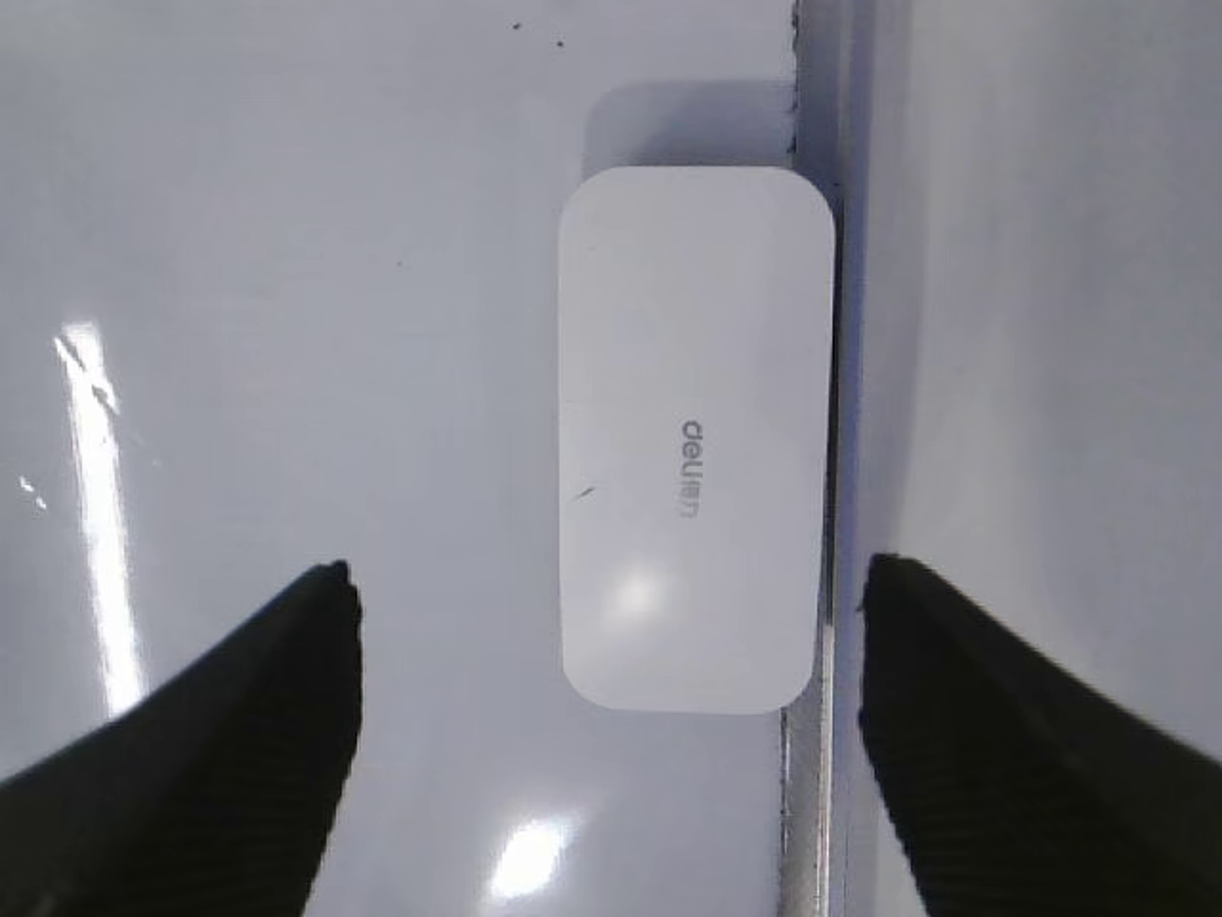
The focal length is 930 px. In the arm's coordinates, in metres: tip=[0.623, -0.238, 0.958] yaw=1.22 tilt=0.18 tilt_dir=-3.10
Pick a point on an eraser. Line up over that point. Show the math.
Eraser: at (697, 436)
Spot straight below the gripper: (627, 431)
Offset right in the picture: about 0.016 m
Offset up in the picture: about 0.000 m
Picture right, in the arm's axes = (cos(yaw), sin(yaw)) = (cos(1.22), sin(1.22)) = (0.344, 0.939)
Picture up, in the arm's axes = (-sin(yaw), cos(yaw)) = (-0.939, 0.344)
Move = offset right * picture right + offset up * picture up = 0.016 * (0.344, 0.939) + 0.000 * (-0.939, 0.344) = (0.006, 0.015) m
Target = tip + move = (0.623, -0.238) + (0.006, 0.015) = (0.629, -0.223) m
Distance to move = sqrt(0.006^2 + 0.015^2) = 0.016 m
Lined up to begin with (within 0.02 m)? 0.016 < 0.02, so yes
